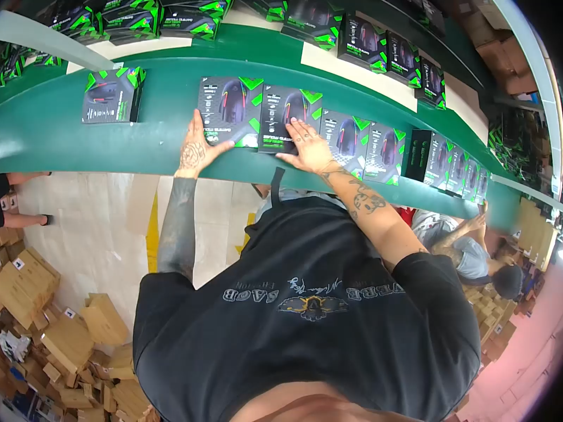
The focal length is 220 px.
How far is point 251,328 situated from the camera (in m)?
0.206

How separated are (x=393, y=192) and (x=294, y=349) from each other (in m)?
0.692

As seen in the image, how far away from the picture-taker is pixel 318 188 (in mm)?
715

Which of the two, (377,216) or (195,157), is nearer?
(377,216)

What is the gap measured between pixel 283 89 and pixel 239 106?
12.0cm

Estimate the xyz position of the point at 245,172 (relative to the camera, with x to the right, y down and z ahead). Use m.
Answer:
(-0.096, -0.104, 0.565)

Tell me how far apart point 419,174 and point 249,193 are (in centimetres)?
86.7

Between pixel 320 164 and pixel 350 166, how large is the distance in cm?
13.9

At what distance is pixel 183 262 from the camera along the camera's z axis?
38.5 centimetres

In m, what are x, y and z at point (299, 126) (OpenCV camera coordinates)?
(0.047, -0.209, 0.502)

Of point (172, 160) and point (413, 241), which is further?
point (172, 160)

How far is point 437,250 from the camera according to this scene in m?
0.825

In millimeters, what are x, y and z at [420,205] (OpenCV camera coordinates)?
(601, -27, 787)

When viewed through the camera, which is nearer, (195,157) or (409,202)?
(195,157)

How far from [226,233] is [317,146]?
3.270 ft

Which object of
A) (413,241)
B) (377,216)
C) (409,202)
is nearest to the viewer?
(413,241)

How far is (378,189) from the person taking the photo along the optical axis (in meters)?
0.689

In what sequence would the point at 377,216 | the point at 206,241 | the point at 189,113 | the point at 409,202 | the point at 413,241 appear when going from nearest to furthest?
1. the point at 413,241
2. the point at 377,216
3. the point at 189,113
4. the point at 409,202
5. the point at 206,241

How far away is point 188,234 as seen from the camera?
418 mm

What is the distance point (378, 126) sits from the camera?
1.887ft

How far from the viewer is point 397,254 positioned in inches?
12.29

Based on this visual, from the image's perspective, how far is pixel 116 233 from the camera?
1179 mm

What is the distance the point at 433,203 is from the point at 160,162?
105.2 cm
